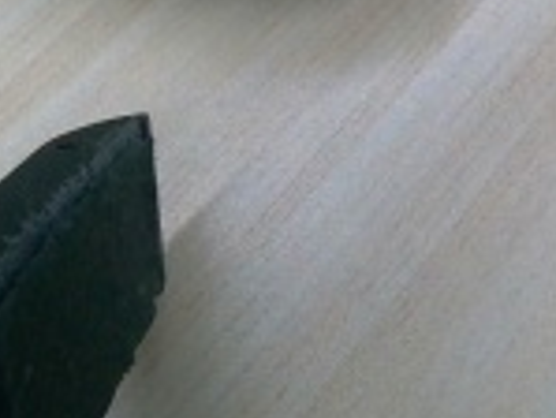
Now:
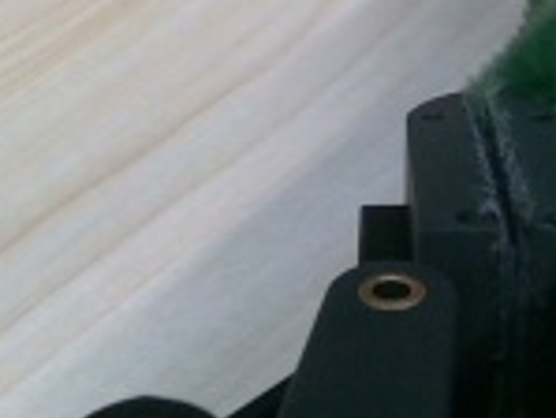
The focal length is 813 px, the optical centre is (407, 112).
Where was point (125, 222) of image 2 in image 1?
out of view
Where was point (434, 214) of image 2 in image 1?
on the gripper
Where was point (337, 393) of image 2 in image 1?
on the gripper
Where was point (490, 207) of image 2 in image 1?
on the gripper
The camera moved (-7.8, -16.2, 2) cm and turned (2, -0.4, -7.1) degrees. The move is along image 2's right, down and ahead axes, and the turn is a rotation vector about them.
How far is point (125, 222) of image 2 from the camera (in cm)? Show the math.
In image 1: out of view, so can't triangulate
Depth by eye ≈ 16.8 cm
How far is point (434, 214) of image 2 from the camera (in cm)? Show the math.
In image 1: it moves with the camera, so can't triangulate
Depth by eye ≈ 8.6 cm
